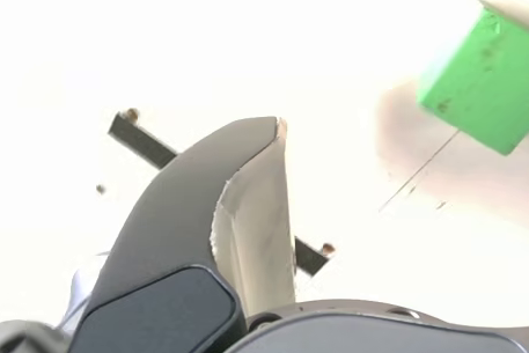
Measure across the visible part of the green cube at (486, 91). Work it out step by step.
True size ≈ 4.2 cm
Opposite edges: (462, 133), (526, 25)
Apparent size = √((526 - 462)² + (133 - 25)²) = 126 px
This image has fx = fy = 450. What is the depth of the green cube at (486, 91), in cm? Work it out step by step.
Distance from the camera = focal length × true size / apparent size = 450 × 4.2 / 126 = 15.0 cm
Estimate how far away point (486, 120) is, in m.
0.165
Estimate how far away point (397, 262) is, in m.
0.250
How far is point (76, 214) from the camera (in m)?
0.306
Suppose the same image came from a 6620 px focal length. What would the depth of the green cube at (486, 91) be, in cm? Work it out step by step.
Distance from the camera = focal length × true size / apparent size = 6620 × 4.2 / 126 = 220.7 cm
